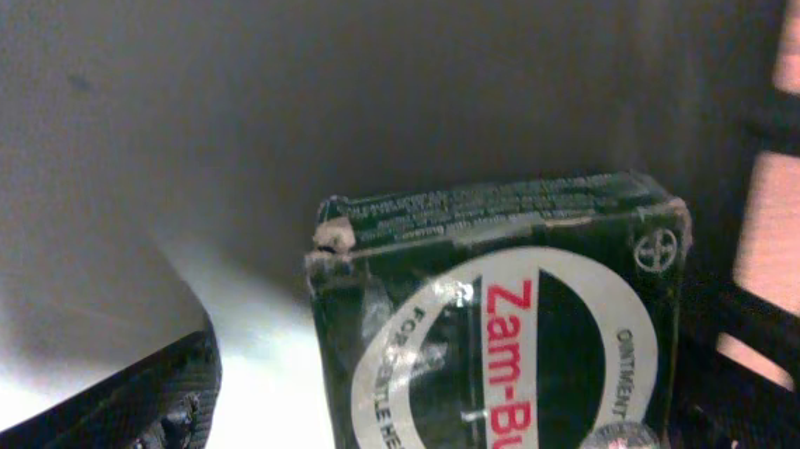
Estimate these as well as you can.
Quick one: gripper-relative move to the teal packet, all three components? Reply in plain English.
0.012 m to the right, 0.024 m up and 0.007 m back from the fingertips.
